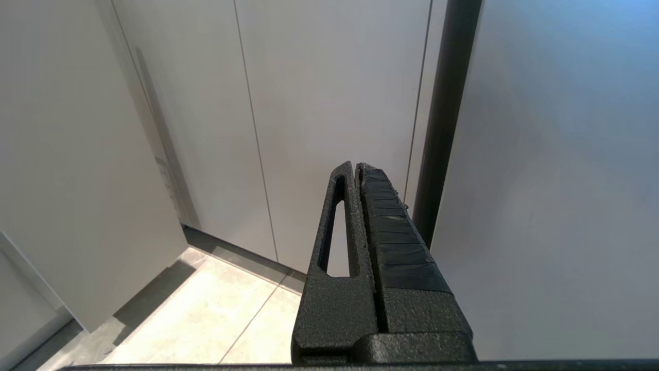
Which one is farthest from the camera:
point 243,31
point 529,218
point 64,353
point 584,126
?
point 64,353

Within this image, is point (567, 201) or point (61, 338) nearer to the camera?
point (567, 201)

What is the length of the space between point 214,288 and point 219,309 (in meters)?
0.068

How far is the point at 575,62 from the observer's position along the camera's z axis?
0.998 feet

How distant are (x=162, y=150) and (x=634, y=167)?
2.917ft

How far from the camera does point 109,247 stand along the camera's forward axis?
71.9 cm

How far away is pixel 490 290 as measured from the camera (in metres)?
0.498

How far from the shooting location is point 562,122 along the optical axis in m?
0.336

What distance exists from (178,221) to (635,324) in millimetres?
918

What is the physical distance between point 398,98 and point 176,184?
675 millimetres

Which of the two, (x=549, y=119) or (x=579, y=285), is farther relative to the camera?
(x=579, y=285)

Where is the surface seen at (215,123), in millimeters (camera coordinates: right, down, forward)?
(-240, -135, 690)

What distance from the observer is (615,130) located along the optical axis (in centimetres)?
31.7

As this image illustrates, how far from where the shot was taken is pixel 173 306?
891mm

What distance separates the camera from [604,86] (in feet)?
0.996

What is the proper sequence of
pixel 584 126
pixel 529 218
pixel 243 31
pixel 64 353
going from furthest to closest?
pixel 64 353 > pixel 243 31 > pixel 529 218 > pixel 584 126

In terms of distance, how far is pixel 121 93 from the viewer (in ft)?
2.134

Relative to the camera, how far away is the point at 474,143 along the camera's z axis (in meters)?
0.392

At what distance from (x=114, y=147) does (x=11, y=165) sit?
16.6 centimetres

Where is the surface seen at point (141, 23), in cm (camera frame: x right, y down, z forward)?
(-36.4, -31.7, 63.0)

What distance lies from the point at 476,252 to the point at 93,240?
2.405 feet

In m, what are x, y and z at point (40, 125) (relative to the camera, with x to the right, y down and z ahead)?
(-0.486, -0.107, 0.548)

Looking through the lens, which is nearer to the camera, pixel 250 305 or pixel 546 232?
pixel 546 232
